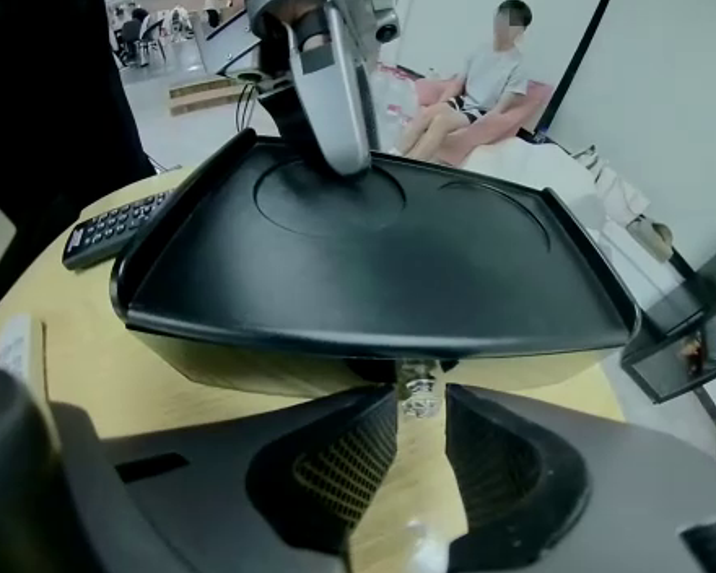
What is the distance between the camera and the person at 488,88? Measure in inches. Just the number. 39.7
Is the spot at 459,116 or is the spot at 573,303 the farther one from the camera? spot at 459,116
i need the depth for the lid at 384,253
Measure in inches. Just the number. 4.3
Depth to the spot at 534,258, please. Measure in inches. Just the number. 4.5
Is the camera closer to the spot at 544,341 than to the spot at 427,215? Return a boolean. True
